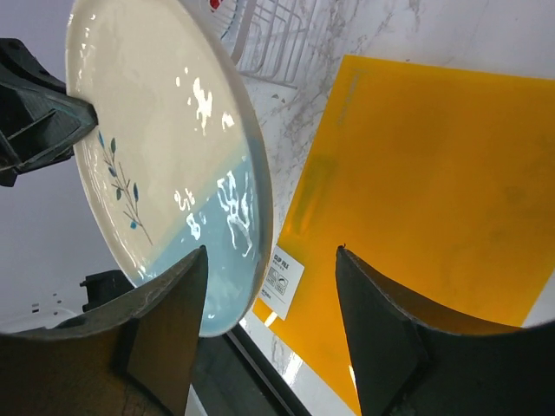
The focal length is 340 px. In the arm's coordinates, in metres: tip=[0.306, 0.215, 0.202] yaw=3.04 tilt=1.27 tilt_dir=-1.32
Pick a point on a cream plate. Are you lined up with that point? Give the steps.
Cream plate: at (172, 164)
Where the gripper would land if lowered straight down: (271, 256)
Error right in the picture: about -0.054 m
Error up in the picture: about 0.053 m
Picture right, in the arm's axes = (cos(yaw), sin(yaw)) = (cos(3.04), sin(3.04)) = (-0.995, 0.101)
Picture up, in the arm's axes = (-sin(yaw), cos(yaw)) = (-0.101, -0.995)
Move = error right * picture right + error up * picture up = -0.054 * (-0.995, 0.101) + 0.053 * (-0.101, -0.995) = (0.048, -0.058) m
Goal = tip + move = (0.306, 0.215) + (0.048, -0.058) = (0.354, 0.157) m
Length of the move = sqrt(0.048^2 + (-0.058)^2) = 0.075 m
Lined up (within 0.02 m)? 0.075 >= 0.02, so no
